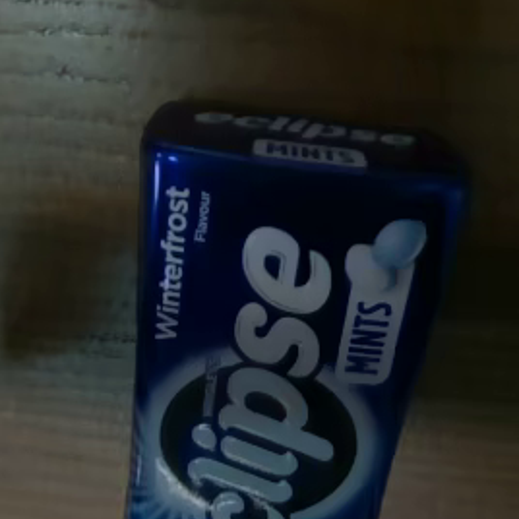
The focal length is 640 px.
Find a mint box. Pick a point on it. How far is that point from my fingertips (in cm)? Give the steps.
Where the fingertips would meet: pixel (269, 385), depth ≈ 9.9 cm
Mint box: pixel (291, 341), depth ≈ 7.9 cm
Ahead = object depth - fingertip depth = 7.9 - 9.9 = -2.0 cm
Right of the fingertips ≈ 0.3 cm
Down from the fingertips ≈ -1.2 cm
Distance = sqrt(ahead^2 + right^2 + down^2) = sqrt((-2.0)^2 + 0.3^2 + (-1.2)^2) = 2.4 cm
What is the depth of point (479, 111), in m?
0.093
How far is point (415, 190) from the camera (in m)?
0.073
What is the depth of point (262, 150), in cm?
7.4
